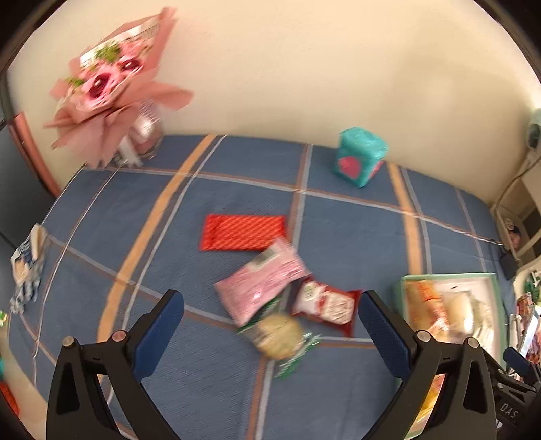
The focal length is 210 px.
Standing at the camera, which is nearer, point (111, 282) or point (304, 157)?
point (111, 282)

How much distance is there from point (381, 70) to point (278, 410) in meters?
0.584

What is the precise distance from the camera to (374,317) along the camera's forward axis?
8.5 cm

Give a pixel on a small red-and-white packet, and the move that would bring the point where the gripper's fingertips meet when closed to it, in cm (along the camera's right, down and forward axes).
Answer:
(326, 304), offset (6.5, 4.7, 9.0)

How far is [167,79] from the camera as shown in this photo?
367 millimetres

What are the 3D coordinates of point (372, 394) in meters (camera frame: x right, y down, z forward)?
(0.126, 0.199, 0.173)

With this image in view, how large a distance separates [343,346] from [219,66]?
22.08 inches

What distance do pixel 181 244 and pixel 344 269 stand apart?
0.234 meters

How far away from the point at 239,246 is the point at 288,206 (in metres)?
0.102

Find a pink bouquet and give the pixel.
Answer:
(111, 84)

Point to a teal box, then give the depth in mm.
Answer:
[360, 155], 311 mm

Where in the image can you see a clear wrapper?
(279, 334)

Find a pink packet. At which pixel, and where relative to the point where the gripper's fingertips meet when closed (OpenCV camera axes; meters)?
(262, 285), offset (-0.008, 0.023, 0.092)

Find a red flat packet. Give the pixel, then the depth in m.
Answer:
[244, 232], 0.288 m

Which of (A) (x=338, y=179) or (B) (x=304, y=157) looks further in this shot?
(B) (x=304, y=157)

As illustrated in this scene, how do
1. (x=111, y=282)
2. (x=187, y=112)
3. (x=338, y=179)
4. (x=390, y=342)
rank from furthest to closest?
(x=187, y=112), (x=338, y=179), (x=111, y=282), (x=390, y=342)

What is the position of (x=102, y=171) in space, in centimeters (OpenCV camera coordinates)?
(-42.7, -15.6, 38.8)

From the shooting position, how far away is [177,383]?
0.587 feet

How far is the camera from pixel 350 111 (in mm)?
379

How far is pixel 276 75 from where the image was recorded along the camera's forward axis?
34.9cm

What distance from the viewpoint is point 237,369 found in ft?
0.647

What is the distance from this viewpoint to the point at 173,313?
91 millimetres

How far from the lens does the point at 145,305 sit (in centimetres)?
23.0
